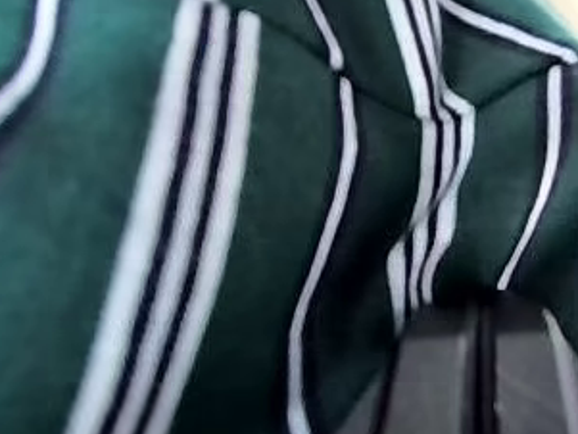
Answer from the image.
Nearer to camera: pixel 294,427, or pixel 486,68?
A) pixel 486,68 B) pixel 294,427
B) pixel 294,427
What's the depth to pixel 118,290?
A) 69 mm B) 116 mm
A) 69 mm
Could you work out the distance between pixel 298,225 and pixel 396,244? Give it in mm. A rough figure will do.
19 mm
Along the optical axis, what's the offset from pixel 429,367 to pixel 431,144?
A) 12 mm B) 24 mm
B) 24 mm
